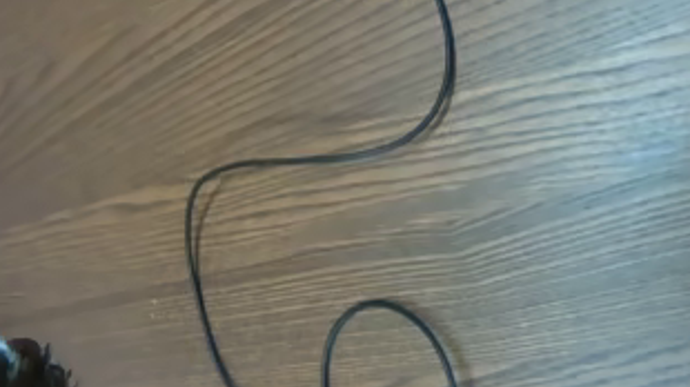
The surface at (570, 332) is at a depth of 16.1 in.
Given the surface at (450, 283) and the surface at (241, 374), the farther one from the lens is the surface at (241, 374).
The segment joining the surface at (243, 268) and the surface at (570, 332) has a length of 9.1 in.
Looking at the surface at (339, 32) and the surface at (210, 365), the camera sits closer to the surface at (339, 32).
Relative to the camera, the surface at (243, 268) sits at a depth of 20.6 in.
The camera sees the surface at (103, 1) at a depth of 22.1 in.
